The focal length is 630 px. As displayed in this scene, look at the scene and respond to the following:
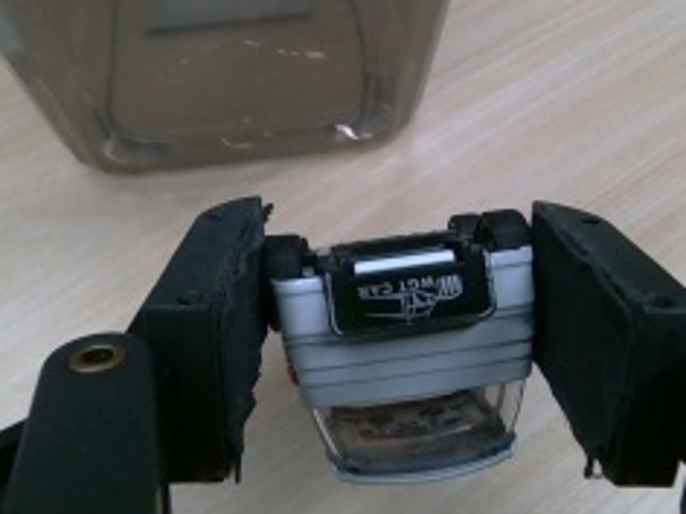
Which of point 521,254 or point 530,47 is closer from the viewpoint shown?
point 521,254

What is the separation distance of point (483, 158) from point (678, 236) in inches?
2.74

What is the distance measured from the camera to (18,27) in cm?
14.9

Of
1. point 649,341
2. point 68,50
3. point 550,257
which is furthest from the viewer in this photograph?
point 68,50

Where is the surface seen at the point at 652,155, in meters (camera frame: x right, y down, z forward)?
(0.113, -0.037, 0.227)

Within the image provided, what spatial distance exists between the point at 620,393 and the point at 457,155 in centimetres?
16.1

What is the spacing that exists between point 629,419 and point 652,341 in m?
0.010

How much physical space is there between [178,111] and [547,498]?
153mm

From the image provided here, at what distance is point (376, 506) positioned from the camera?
16.6 centimetres

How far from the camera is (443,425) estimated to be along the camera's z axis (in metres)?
0.101

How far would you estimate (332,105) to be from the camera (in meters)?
0.204

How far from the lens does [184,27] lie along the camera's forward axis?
15.8cm

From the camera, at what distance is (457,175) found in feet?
0.723

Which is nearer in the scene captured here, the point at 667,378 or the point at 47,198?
the point at 667,378

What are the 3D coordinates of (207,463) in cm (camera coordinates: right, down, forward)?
(-1.6, 2.5, 7.8)

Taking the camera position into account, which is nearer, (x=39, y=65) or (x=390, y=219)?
(x=39, y=65)

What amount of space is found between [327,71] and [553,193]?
0.090 meters

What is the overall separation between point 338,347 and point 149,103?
123 millimetres

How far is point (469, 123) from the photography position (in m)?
0.233

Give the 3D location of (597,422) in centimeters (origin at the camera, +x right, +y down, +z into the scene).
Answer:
(3.2, 2.1, 8.0)

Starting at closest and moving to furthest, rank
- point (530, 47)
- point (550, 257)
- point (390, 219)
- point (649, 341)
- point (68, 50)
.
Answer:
point (649, 341)
point (550, 257)
point (68, 50)
point (390, 219)
point (530, 47)

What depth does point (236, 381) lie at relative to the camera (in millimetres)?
82

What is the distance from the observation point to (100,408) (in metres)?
0.062
